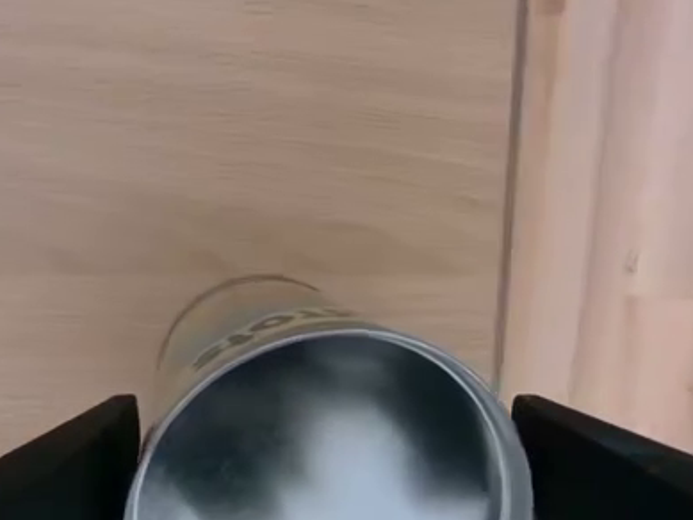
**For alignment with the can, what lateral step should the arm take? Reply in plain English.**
Should be 0.2 cm left.

